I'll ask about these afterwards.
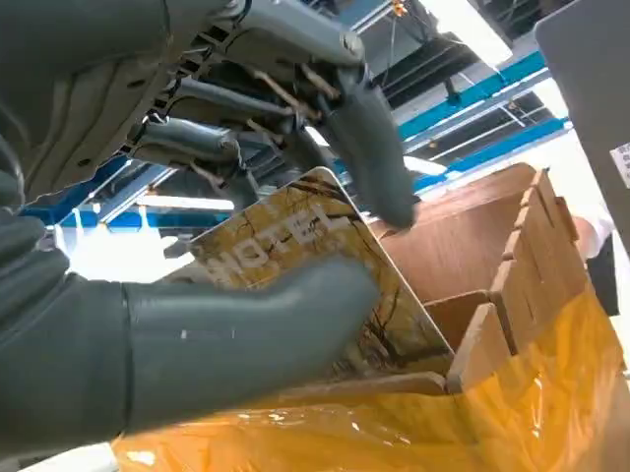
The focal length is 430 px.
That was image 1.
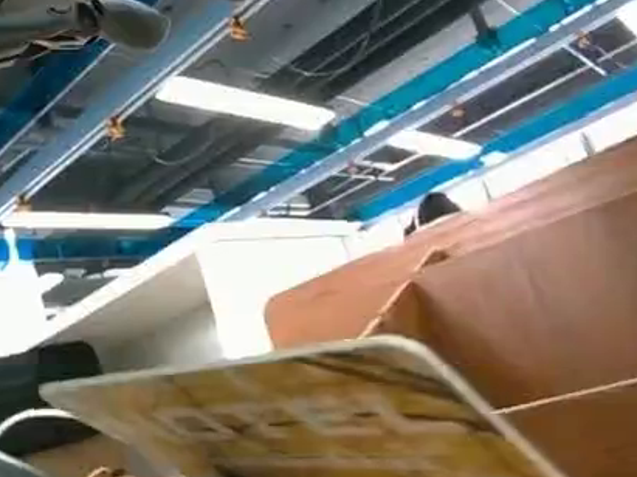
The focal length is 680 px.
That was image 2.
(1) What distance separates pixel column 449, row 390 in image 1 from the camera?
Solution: 9.5 centimetres.
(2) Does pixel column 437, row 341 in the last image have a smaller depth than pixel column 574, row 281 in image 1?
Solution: No.
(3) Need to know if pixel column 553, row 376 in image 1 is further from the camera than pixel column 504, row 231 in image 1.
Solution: No.
